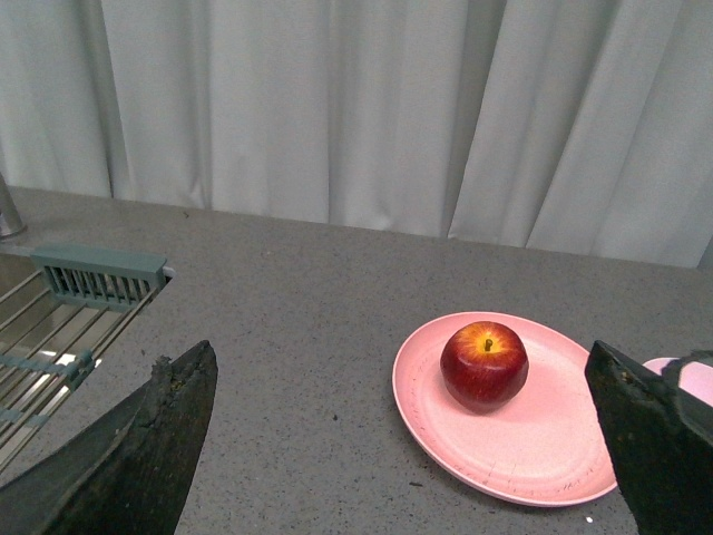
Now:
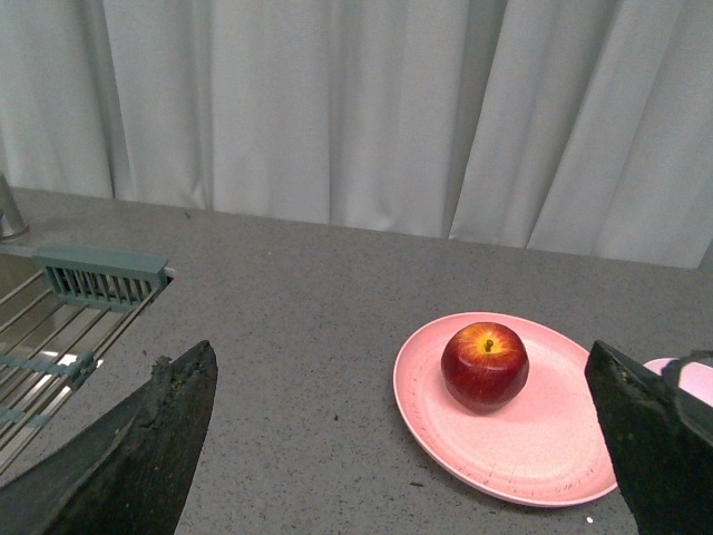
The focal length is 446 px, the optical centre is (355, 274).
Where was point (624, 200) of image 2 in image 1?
[623, 199]
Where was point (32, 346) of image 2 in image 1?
[31, 345]
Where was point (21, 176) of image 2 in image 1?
[19, 176]
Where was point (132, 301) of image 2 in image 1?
[130, 300]
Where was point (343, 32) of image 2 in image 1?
[342, 31]
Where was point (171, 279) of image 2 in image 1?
[169, 278]
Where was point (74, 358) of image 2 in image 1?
[72, 357]
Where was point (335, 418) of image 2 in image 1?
[335, 418]
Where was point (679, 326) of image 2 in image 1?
[678, 325]
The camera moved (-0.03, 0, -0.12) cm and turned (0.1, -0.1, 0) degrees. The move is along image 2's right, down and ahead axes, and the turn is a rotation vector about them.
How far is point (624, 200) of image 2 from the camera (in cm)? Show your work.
Match in image 1: (623, 199)
Lens distortion: small
Corrected for the turn = (623, 199) rotated by (-0.1, 0.1, 0) degrees = (624, 200)
Parallax in x = 624 − 624 = 0 px, too small to triangulate
Estimated depth ≈ 65.8 cm
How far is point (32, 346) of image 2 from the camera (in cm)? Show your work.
Match in image 1: (31, 345)
Lens distortion: small
Corrected for the turn = (31, 345) rotated by (-0.1, 0.1, 0) degrees = (32, 346)
Parallax in x = 32 − 32 = 0 px, too small to triangulate
Estimated depth ≈ 59.6 cm
